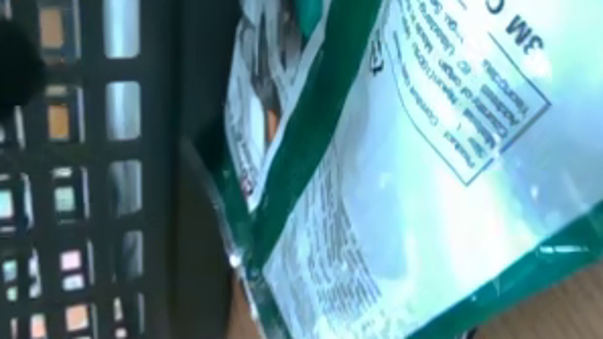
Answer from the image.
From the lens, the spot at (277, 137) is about 19.5 centimeters away.
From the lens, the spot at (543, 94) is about 7.9 centimeters away.
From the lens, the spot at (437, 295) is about 11.6 centimeters away.
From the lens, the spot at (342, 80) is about 13.9 centimeters away.
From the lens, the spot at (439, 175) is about 10.6 centimeters away.
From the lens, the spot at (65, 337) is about 32.7 centimeters away.
